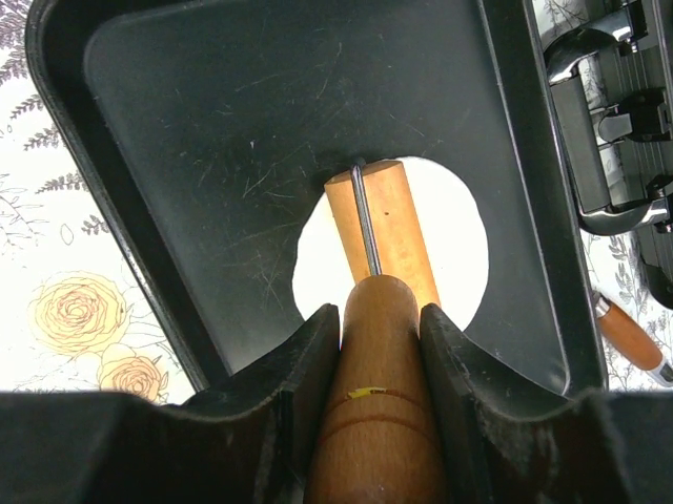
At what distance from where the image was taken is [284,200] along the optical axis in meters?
0.24

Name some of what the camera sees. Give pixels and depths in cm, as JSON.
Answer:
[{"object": "black tray", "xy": [194, 138], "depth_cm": 21.9}, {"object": "wooden rolling pin", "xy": [385, 226], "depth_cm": 21.5}, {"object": "dough", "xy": [456, 240], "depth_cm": 26.2}]

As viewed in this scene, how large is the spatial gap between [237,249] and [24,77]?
11.0cm

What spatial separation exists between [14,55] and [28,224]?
6.7 centimetres

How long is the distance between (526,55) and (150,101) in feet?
0.65

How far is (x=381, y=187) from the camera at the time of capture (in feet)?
0.70

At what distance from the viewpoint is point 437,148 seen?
0.26 meters

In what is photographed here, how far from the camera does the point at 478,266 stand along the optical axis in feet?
0.89

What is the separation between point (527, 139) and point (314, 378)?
0.773 ft

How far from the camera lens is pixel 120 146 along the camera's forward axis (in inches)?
8.25

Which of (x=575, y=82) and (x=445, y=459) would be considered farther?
(x=575, y=82)

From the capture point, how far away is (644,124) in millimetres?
270

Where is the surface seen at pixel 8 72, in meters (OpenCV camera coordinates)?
(-0.129, -0.071, 0.194)

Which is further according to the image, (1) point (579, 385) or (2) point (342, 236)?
(1) point (579, 385)

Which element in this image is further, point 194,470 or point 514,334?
point 514,334

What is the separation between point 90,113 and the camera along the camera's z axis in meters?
0.20

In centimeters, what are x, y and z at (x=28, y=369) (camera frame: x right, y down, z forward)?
(-13.4, 5.2, 21.1)

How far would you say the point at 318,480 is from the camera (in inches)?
3.10
